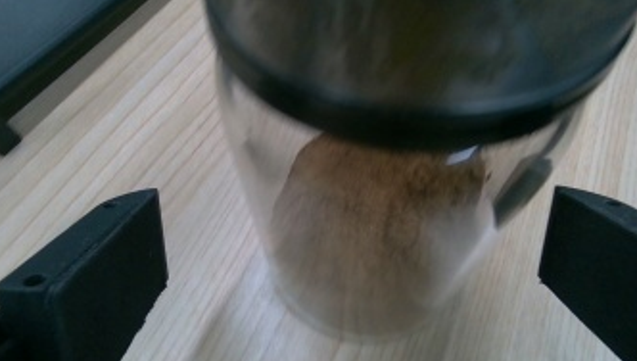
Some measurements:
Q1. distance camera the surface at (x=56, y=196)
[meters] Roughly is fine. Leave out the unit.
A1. 0.10

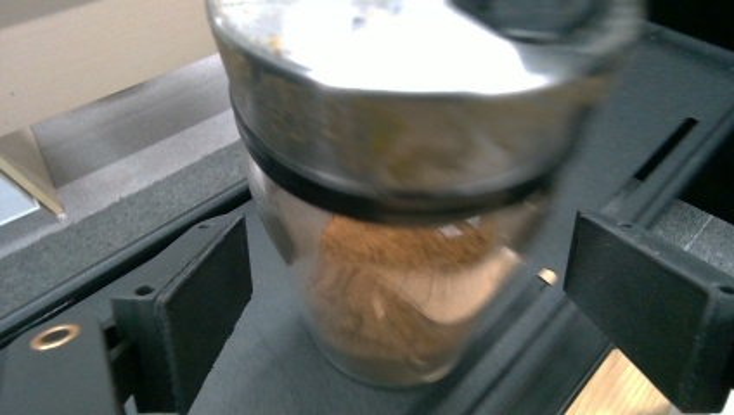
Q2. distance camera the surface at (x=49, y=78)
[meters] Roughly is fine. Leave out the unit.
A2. 1.19

